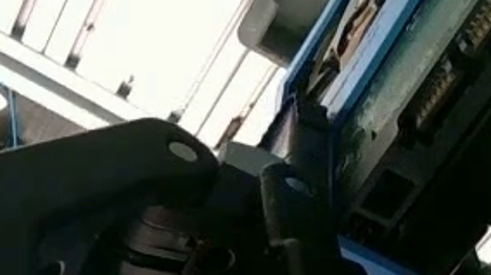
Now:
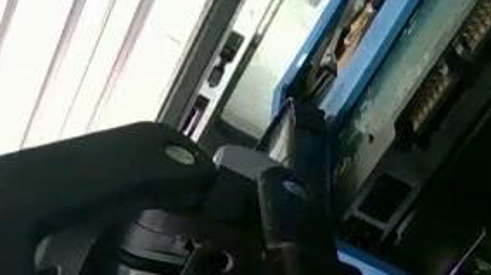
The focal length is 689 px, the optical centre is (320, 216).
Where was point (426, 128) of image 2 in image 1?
moved
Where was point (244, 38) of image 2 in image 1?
out of view
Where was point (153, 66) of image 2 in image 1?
out of view
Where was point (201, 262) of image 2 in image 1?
on the gripper
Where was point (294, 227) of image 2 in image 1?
on the gripper
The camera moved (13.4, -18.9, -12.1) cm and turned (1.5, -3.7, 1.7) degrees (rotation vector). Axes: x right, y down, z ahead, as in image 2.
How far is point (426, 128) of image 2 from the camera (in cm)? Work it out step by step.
Same point in image 1: it moved, so can't triangulate
Depth ≈ 12.3 cm
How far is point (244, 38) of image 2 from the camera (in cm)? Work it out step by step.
Same point in image 1: out of view, so can't triangulate
Depth ≈ 29.8 cm
